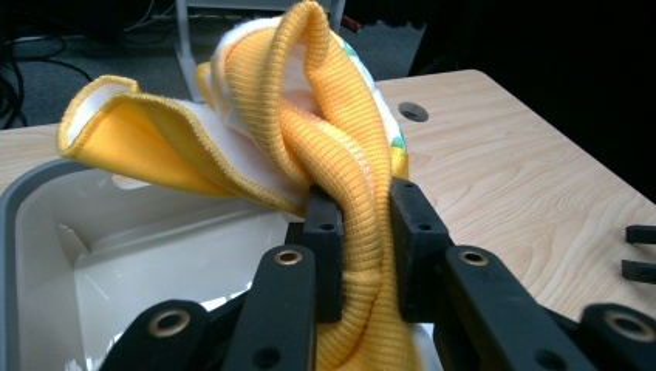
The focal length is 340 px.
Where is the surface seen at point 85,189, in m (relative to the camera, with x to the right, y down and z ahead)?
(-0.174, 0.002, 0.239)

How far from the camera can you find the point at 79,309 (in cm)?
24.2

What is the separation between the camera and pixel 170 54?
5.209ft

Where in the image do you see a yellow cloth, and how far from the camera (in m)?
[341,139], 0.094 m

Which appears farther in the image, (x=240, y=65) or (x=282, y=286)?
(x=240, y=65)

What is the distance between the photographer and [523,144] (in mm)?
523

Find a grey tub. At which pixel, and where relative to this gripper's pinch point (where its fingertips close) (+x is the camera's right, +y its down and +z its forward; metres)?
(47,232), offset (-0.201, 0.024, 0.113)

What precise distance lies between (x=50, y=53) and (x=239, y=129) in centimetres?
183.9

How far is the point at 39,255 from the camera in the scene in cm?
21.0

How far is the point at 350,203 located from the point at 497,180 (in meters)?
0.424

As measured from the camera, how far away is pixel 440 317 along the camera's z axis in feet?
0.252

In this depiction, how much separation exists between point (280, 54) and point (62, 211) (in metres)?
0.236

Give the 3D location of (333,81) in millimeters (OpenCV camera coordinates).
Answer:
(1, -30, 97)

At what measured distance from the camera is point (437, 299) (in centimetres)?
7.9

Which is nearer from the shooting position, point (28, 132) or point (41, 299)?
point (41, 299)

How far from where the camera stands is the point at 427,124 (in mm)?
502

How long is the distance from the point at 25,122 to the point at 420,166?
1.417 m

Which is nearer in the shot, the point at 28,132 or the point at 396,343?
the point at 396,343

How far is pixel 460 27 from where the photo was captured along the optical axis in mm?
1306
